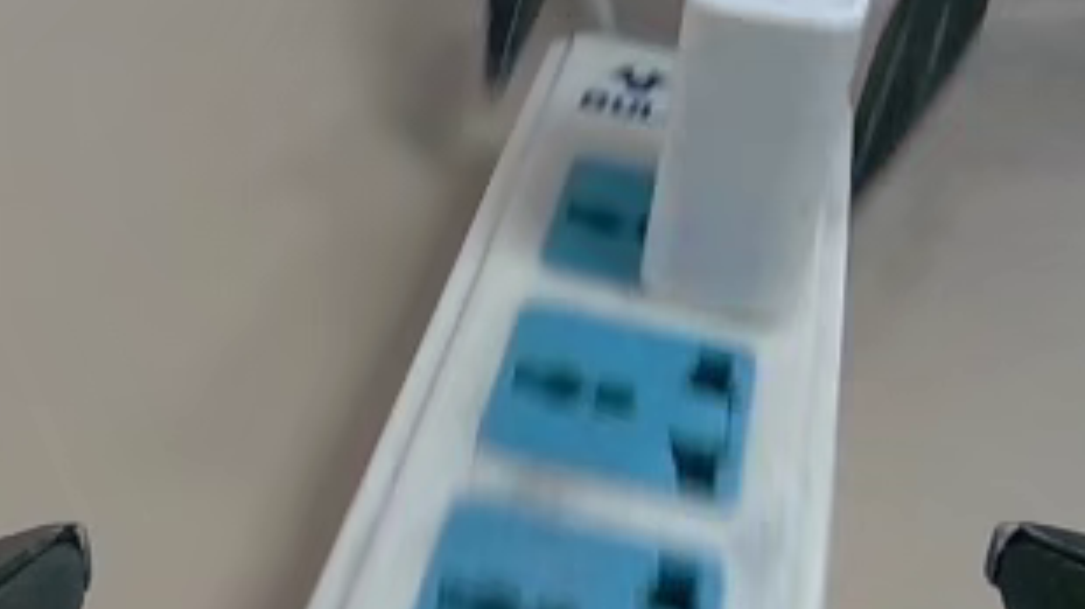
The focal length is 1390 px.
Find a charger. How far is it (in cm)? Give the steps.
Pixel: (757, 99)
Opposite edges: (673, 96), (849, 124)
Apparent size = sqrt((849 - 673)^2 + (124 - 96)^2) = 178 px
Real size: about 2.3 cm
Distance = focal length * real size / apparent size = 1390 * 2.3 / 178 = 18.0 cm
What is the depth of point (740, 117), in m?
0.177
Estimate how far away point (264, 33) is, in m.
0.314
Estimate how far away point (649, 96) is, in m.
0.232
